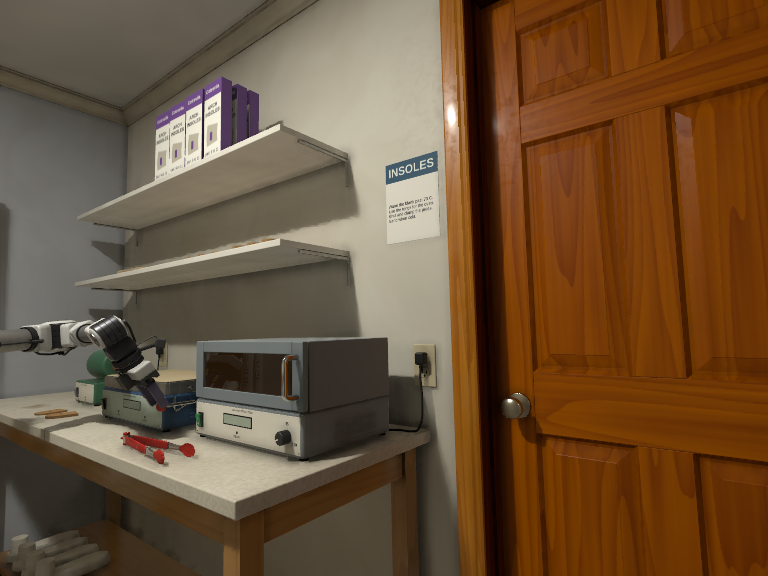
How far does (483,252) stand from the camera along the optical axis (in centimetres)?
117.7

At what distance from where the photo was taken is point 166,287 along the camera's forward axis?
6.973ft

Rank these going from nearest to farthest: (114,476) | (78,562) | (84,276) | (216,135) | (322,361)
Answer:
(322,361) < (114,476) < (216,135) < (78,562) < (84,276)

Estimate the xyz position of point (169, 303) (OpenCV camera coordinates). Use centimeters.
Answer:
(-101.5, 7.3, 209.9)

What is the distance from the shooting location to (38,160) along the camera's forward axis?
215.3cm

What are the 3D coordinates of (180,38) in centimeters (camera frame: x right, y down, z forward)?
(-85.2, -104.5, 185.8)

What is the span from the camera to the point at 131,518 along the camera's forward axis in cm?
221.1

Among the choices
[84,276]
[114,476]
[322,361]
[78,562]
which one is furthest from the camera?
[84,276]

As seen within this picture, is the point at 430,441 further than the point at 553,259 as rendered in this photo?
Yes

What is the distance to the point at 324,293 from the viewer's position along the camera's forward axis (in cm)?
146.9

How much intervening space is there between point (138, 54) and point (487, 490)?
2.211m

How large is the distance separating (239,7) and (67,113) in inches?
48.26

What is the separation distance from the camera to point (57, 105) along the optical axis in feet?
7.326

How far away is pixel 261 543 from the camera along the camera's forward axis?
0.787 meters

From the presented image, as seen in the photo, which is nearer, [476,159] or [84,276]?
[476,159]

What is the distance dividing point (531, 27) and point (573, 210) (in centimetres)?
51.7

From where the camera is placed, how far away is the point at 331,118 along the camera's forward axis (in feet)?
4.907

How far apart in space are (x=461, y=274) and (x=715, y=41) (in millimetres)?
726

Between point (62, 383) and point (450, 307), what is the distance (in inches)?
80.88

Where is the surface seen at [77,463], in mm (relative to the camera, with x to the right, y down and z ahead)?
(-853, 488, 1234)

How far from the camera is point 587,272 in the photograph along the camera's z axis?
3.464 feet

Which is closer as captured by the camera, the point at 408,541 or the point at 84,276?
the point at 408,541

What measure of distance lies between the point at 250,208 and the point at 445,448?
116.3 centimetres
